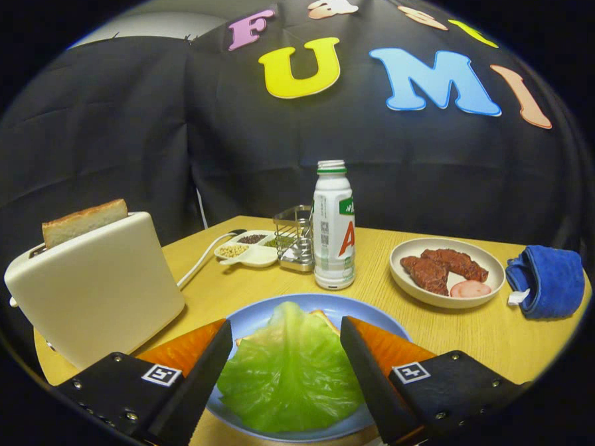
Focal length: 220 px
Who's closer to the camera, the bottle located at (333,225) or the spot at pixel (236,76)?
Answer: bottle located at (333,225)
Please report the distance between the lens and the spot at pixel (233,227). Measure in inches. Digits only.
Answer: 26.5
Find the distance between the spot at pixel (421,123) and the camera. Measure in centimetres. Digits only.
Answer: 45.9
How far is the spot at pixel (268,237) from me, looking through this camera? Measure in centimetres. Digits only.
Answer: 51.0
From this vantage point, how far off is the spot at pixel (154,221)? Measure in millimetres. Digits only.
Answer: 803
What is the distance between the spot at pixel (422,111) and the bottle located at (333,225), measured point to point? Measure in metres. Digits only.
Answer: 0.492
